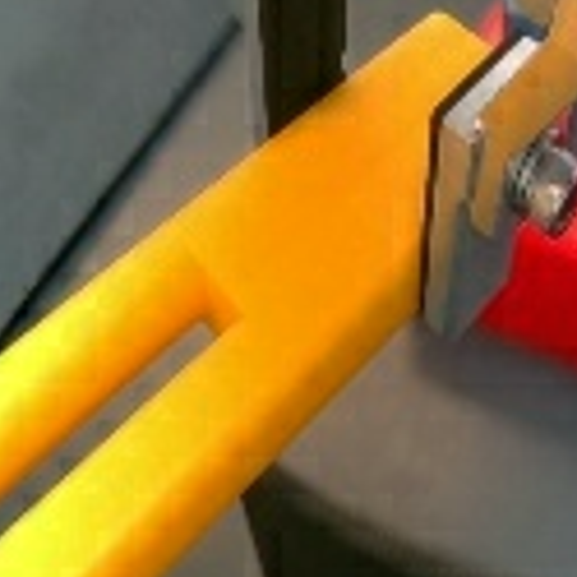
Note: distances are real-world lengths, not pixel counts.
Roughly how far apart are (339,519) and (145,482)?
0.337 ft

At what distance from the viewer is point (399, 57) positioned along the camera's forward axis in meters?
0.168

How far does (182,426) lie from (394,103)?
74 mm

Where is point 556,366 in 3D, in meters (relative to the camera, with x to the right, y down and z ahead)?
(0.113, 0.025, 0.296)

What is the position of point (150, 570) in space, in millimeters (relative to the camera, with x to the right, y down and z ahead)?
(-22, 34, 115)

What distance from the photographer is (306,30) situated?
15.1 cm

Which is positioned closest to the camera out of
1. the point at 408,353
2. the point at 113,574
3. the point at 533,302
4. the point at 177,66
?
the point at 113,574

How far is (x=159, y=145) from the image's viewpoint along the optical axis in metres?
0.421

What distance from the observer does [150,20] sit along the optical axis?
1.436ft

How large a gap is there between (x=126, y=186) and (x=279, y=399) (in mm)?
299

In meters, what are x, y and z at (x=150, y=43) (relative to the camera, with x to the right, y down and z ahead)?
(-0.080, -0.107, 0.433)

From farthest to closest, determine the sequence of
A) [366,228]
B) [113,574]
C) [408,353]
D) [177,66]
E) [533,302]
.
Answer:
[177,66]
[408,353]
[533,302]
[366,228]
[113,574]

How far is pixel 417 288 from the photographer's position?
140 millimetres

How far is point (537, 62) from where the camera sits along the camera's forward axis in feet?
0.386

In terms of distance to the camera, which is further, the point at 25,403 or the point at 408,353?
the point at 408,353

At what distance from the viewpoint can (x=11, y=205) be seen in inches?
14.40

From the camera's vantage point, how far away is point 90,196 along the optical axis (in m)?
0.388

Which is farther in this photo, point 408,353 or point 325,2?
point 408,353

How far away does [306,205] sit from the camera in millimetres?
145

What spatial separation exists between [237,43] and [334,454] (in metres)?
0.246

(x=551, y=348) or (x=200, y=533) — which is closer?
(x=200, y=533)

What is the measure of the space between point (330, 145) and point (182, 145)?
0.903ft

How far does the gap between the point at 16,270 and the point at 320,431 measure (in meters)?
0.166
